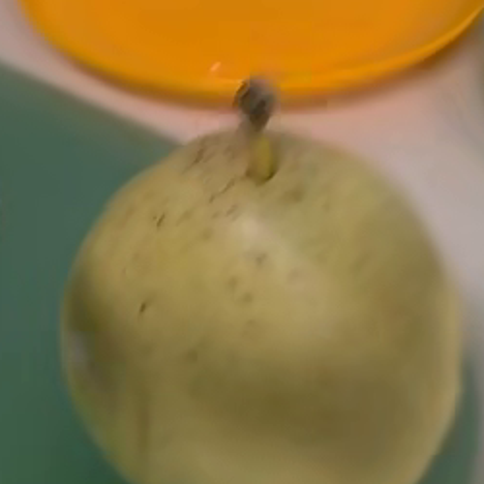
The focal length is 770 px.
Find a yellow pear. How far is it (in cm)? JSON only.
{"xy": [262, 339], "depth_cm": 10.5}
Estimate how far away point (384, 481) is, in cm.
11.7
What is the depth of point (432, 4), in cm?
29.9
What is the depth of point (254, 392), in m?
0.106
